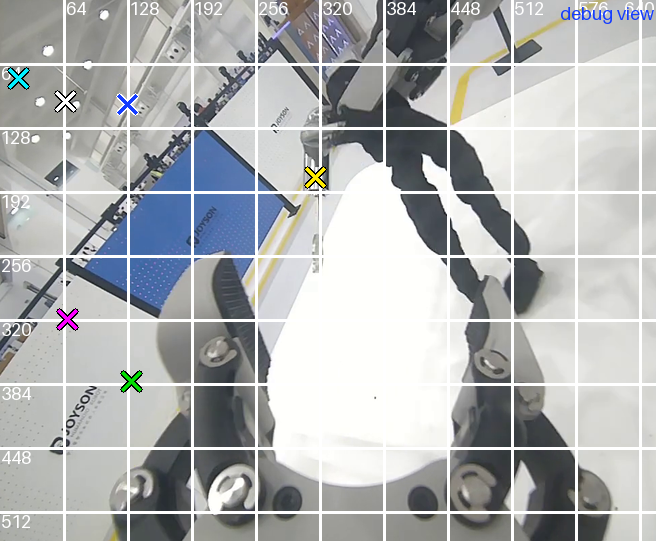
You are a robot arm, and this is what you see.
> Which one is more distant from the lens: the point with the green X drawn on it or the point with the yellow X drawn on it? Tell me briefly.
Looks like the point with the green X drawn on it.
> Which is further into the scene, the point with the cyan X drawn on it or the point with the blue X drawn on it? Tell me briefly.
The point with the blue X drawn on it is the farther one.
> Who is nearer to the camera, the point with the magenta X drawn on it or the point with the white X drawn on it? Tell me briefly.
The point with the magenta X drawn on it, it seems.
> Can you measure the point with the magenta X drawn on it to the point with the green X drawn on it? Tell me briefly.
Around 0.56 m.
